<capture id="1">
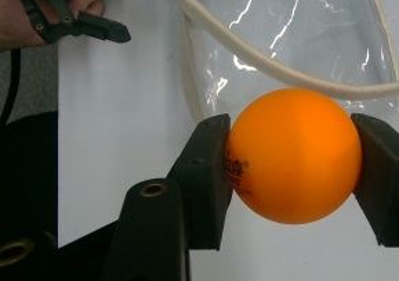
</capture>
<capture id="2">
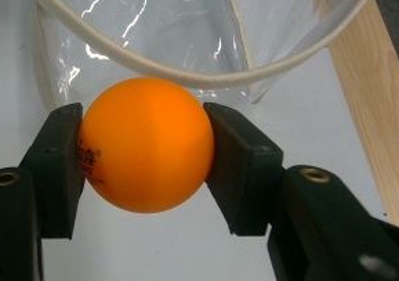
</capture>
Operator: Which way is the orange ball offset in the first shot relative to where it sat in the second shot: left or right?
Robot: right
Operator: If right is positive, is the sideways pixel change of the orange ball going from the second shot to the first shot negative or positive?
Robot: positive
